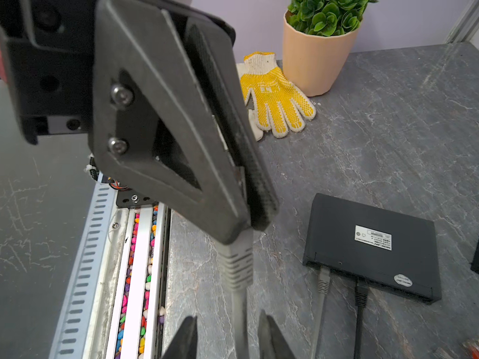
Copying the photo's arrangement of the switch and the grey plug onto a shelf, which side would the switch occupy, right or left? right
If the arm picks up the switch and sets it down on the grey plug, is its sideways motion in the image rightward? no
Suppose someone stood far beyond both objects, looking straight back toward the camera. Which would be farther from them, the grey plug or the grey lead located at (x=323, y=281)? the grey plug
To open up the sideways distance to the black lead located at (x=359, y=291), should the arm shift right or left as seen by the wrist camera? left
